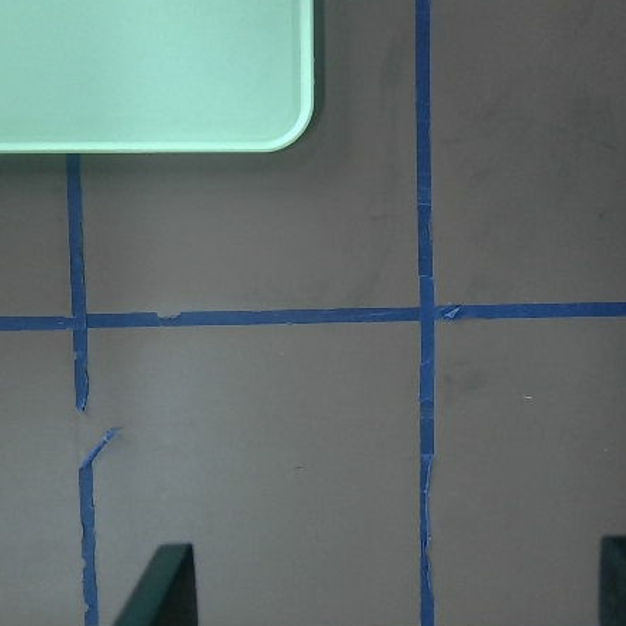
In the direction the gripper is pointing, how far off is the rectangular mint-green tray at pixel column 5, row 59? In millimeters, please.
307 mm

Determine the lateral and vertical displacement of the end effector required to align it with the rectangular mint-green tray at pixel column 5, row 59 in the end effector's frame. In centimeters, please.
24.3 cm to the left, 20.0 cm up

